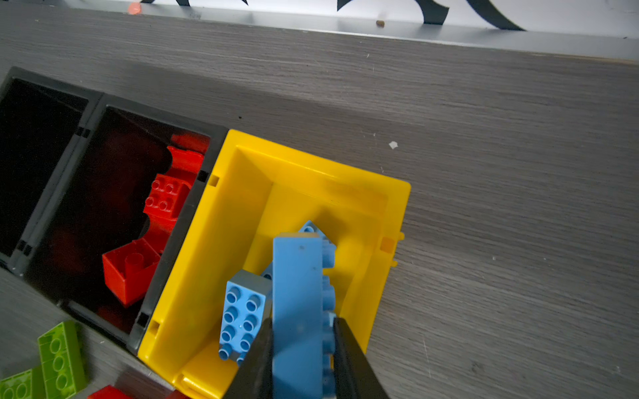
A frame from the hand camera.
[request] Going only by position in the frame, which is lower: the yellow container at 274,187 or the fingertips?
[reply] the fingertips
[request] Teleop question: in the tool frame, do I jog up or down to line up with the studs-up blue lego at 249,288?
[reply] down
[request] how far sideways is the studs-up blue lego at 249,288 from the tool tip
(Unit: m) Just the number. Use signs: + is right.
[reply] -0.038
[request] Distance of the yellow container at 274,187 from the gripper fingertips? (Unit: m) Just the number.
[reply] 0.139
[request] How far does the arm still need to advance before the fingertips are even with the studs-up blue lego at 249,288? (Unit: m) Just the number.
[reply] 0.055
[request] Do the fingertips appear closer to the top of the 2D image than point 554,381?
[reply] yes
